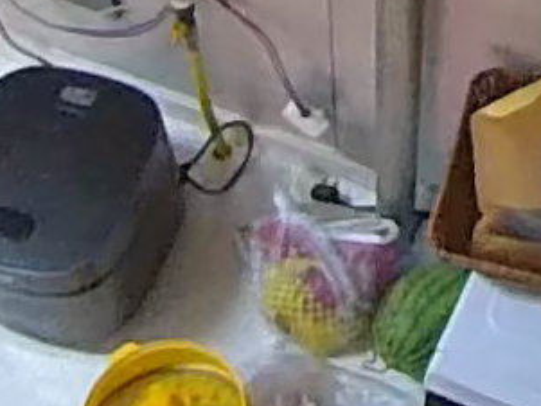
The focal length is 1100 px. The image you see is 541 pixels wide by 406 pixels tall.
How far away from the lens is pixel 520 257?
3.386 feet

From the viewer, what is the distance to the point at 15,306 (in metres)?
1.318

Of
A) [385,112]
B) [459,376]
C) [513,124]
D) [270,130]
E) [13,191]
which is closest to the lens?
[513,124]

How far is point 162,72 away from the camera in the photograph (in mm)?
1648

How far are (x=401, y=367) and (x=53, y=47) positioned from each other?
0.712m

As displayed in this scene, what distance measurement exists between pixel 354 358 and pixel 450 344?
0.289 meters

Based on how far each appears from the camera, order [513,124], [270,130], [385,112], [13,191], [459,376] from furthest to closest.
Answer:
[270,130]
[13,191]
[385,112]
[459,376]
[513,124]

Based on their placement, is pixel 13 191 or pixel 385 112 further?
pixel 13 191

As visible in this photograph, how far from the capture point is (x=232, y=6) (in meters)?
1.317

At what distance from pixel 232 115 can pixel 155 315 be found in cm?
29.3

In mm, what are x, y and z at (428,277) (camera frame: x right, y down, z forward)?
(184, 87, 1277)

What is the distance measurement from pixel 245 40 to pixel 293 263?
0.282 metres

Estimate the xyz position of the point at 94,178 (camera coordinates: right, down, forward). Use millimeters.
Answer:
(-211, -29, 1345)

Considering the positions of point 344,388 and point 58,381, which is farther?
point 58,381

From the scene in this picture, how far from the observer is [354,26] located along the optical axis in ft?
4.092

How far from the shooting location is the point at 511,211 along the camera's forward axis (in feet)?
3.187

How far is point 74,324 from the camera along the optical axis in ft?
4.328

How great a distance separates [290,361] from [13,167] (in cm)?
40.5

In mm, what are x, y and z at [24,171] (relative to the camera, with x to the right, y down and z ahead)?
(-294, -38, 1345)

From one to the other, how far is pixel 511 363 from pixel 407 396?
209 millimetres

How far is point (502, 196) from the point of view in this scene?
3.054 feet

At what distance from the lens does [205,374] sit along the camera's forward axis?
1.234 meters
